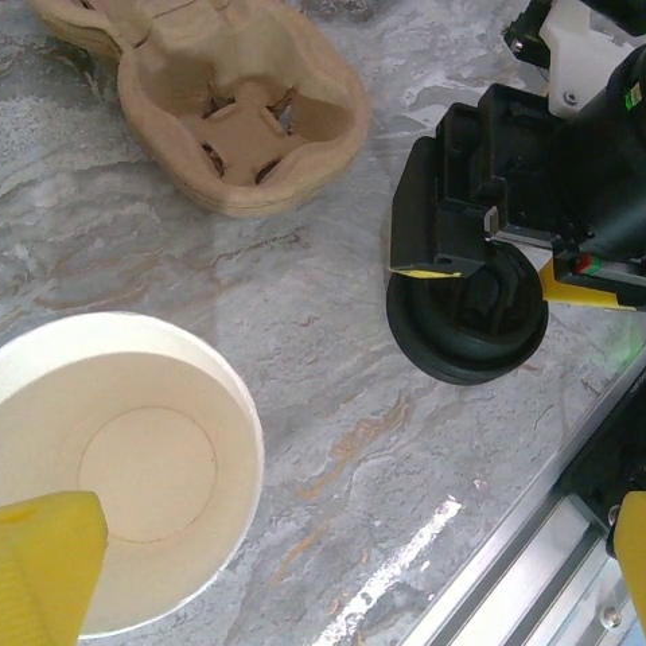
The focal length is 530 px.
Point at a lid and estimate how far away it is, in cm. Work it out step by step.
Position in the image: (467, 337)
Opposite edges: (397, 342), (541, 292)
Span in the image = √((541 − 397)² + (342 − 292)²) = 152 px
True span ≈ 8.4 cm
Distance = focal length × true span / span in the image = 530 × 8.4 / 152 = 29.3 cm
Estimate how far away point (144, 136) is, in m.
0.237
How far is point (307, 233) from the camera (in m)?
0.304
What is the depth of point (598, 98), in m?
0.173
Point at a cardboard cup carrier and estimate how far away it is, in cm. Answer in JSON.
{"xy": [238, 121], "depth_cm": 29.2}
